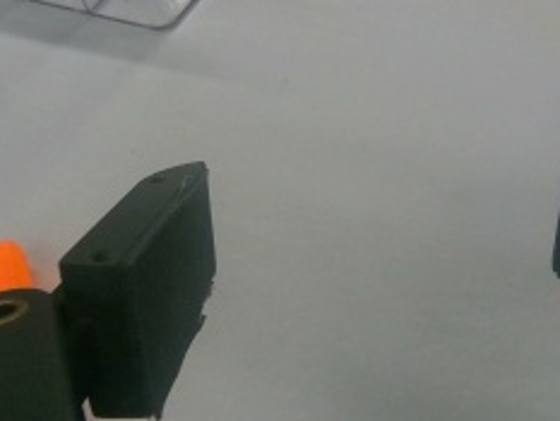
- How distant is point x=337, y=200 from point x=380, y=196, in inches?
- 0.6in
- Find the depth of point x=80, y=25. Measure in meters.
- 0.257m
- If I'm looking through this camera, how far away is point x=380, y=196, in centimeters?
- 18.5cm
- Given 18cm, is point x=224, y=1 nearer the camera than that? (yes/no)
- no
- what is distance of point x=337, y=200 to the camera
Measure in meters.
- 0.186m
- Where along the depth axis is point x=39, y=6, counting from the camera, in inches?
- 10.6in
